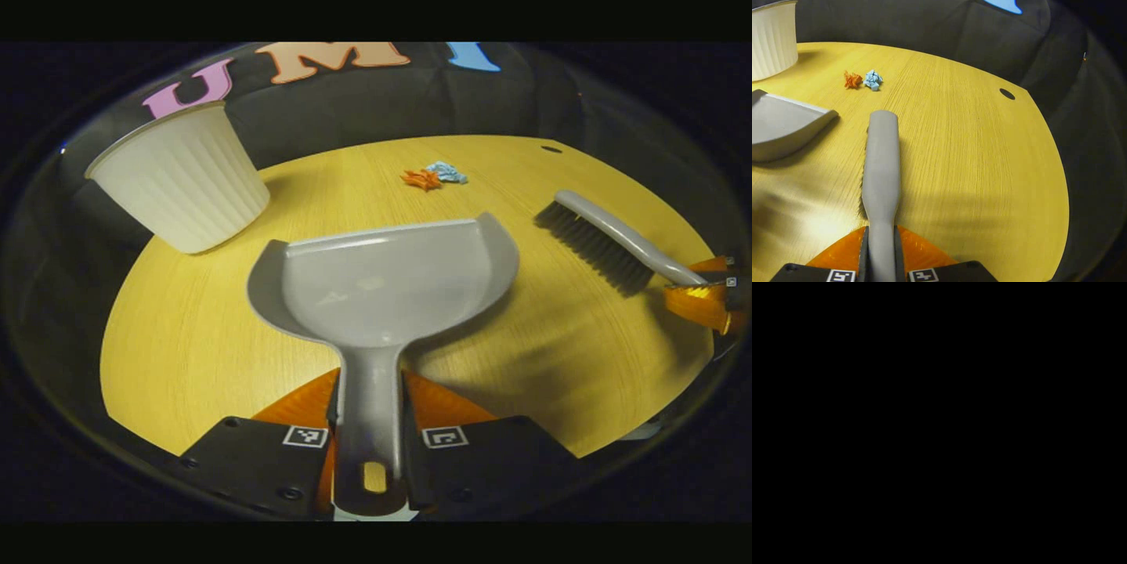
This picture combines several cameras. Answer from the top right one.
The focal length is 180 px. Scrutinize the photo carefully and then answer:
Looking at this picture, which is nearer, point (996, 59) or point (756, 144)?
point (756, 144)

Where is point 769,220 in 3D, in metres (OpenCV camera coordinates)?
(-0.178, 0.100, 0.103)

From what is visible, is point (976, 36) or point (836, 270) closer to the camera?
point (836, 270)

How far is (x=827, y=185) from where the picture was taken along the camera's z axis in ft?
0.528

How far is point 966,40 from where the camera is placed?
0.574m

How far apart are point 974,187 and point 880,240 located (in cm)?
15.9

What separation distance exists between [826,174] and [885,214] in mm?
112

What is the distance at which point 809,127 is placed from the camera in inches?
6.97

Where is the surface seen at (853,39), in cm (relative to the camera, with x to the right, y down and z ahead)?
(-30.1, -48.6, 54.2)

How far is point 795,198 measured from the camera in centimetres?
13.4

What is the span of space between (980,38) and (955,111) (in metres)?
0.465

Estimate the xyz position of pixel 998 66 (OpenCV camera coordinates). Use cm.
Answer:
(27.3, -34.7, 64.5)

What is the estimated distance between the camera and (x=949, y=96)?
1.226ft

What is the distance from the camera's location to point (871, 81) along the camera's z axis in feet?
1.030

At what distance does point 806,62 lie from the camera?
1.126 ft

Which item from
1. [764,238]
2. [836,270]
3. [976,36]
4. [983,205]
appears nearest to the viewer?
[836,270]

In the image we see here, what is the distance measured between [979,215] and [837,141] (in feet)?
0.725

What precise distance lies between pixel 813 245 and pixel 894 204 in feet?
0.351

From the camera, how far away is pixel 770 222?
0.332 ft

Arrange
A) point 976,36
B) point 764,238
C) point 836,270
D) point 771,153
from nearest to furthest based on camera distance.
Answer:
point 836,270 < point 764,238 < point 771,153 < point 976,36

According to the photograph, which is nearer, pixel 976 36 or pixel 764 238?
pixel 764 238

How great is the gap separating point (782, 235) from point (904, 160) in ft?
0.612

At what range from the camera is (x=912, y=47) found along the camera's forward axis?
23.86 inches
